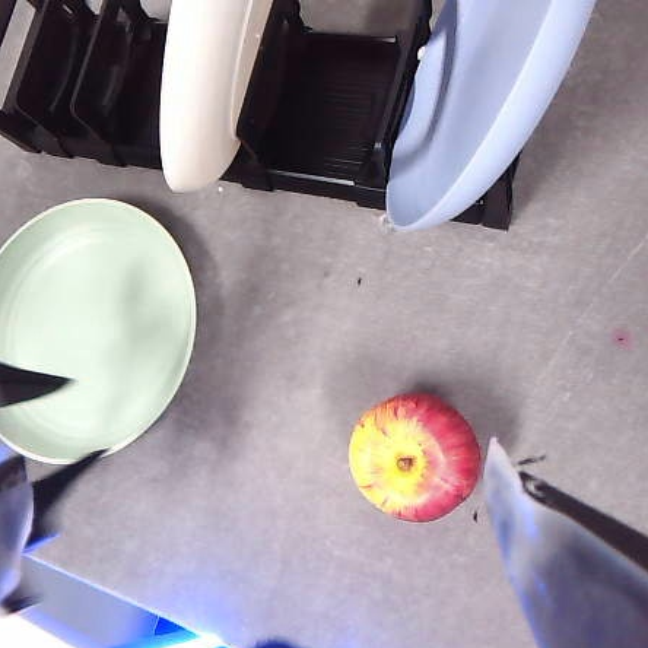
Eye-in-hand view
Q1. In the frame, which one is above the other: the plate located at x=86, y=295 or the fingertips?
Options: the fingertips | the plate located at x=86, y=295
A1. the plate located at x=86, y=295

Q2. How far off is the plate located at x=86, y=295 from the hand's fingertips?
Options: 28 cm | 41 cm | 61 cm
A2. 41 cm

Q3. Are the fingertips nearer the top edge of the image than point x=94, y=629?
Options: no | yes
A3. yes

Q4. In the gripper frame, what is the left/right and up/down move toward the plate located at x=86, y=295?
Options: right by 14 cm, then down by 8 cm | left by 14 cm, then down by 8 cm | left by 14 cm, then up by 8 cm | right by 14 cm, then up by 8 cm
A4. left by 14 cm, then down by 8 cm

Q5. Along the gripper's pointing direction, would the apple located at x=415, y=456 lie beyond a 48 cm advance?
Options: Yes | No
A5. No

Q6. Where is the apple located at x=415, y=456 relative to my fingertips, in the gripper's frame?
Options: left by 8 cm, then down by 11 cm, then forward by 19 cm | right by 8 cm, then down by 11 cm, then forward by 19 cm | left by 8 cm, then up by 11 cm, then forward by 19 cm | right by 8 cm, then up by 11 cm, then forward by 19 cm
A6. right by 8 cm, then down by 11 cm, then forward by 19 cm

